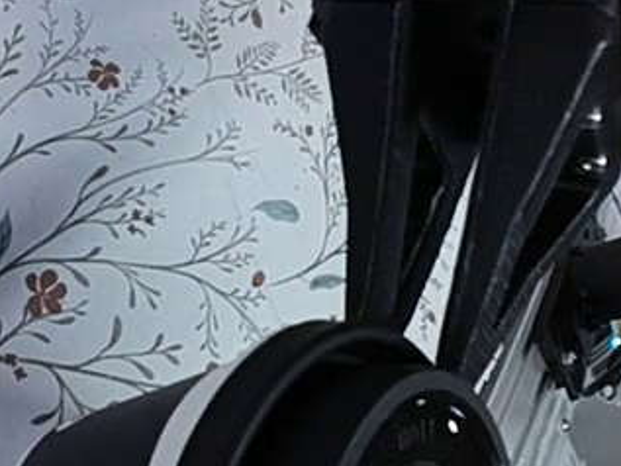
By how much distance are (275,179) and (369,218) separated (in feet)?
0.500

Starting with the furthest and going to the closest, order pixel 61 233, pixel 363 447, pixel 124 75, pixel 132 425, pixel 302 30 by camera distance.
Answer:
1. pixel 302 30
2. pixel 124 75
3. pixel 61 233
4. pixel 132 425
5. pixel 363 447

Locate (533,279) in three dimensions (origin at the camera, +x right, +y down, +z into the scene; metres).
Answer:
(0.054, 0.011, 0.155)

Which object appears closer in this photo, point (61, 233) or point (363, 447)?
point (363, 447)

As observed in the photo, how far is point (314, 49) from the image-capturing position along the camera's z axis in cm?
34.1

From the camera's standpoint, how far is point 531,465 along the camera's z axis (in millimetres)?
385

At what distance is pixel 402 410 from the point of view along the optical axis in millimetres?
105

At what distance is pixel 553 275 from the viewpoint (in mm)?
476

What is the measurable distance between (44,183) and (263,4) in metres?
0.163

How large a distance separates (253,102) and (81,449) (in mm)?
191

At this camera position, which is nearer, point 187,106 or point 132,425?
point 132,425

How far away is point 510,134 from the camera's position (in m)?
0.124

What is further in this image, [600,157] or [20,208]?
[20,208]

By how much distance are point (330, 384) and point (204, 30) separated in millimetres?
218

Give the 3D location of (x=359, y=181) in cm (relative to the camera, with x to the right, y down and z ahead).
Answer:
(1.1, -1.1, 14.3)

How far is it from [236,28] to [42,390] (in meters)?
0.188

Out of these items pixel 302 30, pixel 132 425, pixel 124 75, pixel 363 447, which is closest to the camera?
pixel 363 447

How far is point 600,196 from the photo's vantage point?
0.158 metres

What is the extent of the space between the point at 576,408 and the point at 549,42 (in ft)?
1.319

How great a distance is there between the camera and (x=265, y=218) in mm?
278

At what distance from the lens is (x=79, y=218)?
0.699ft

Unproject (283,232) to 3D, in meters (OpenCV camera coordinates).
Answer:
(-0.012, 0.000, 0.285)

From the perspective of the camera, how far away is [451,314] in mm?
129
